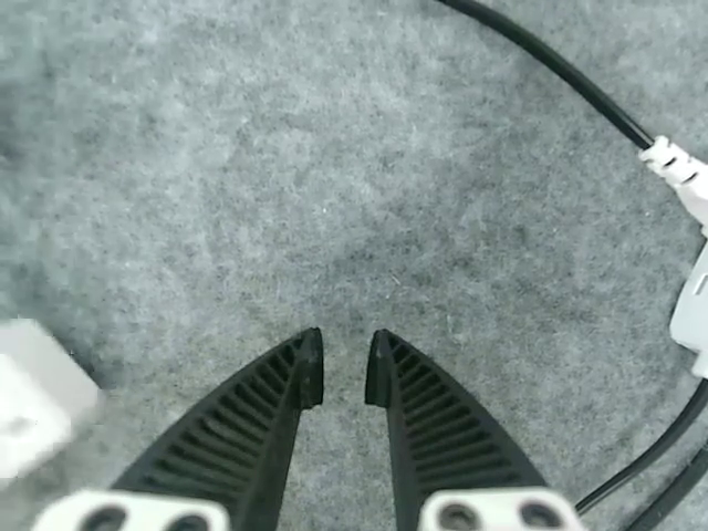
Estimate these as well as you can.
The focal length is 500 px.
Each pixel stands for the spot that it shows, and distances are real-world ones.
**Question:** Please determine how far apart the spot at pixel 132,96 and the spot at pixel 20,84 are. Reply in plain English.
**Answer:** The spot at pixel 20,84 lies at a distance from the spot at pixel 132,96 of about 1.2 inches.

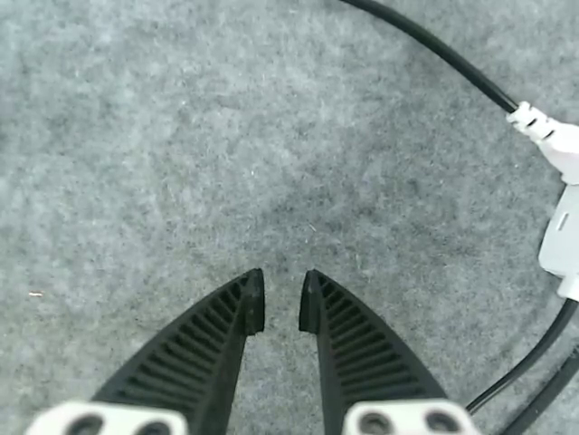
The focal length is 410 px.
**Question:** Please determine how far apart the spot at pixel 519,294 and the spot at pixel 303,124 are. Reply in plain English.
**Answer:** The spot at pixel 303,124 lies at a distance from the spot at pixel 519,294 of about 4.2 inches.

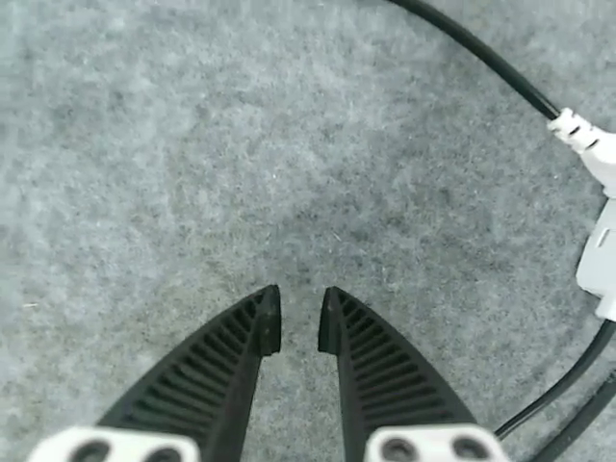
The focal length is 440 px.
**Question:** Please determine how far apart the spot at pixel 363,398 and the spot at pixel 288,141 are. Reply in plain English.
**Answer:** The spot at pixel 288,141 lies at a distance from the spot at pixel 363,398 of about 3.5 inches.

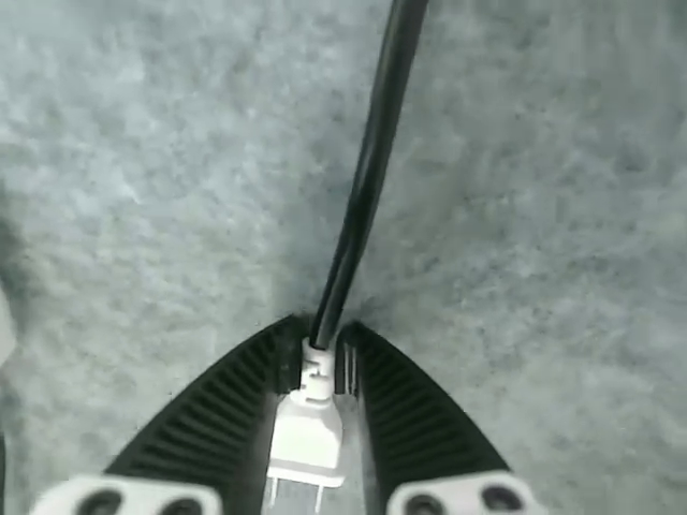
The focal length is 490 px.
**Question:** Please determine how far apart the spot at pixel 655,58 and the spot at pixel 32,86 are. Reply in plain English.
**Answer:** The spot at pixel 32,86 lies at a distance from the spot at pixel 655,58 of about 5.0 inches.

